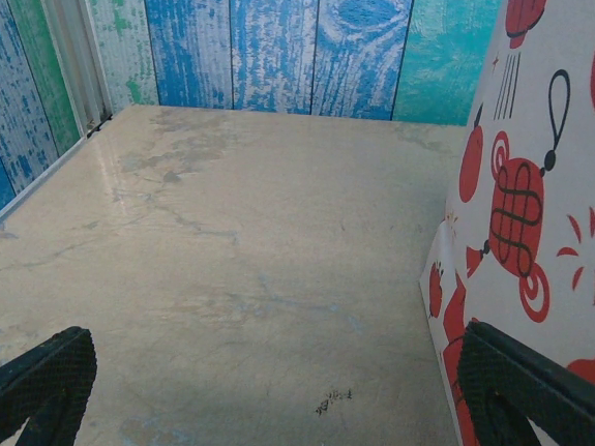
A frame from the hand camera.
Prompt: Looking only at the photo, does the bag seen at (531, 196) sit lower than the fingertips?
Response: no

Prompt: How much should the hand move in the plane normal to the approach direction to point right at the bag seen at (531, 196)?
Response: 73 mm right, 23 mm up

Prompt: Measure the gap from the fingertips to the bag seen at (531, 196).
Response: 84 mm

